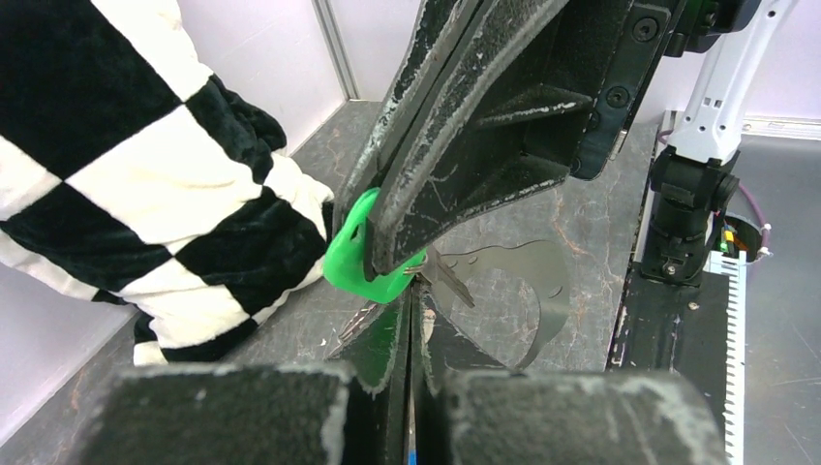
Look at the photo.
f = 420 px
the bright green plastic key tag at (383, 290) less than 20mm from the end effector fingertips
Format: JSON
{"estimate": false}
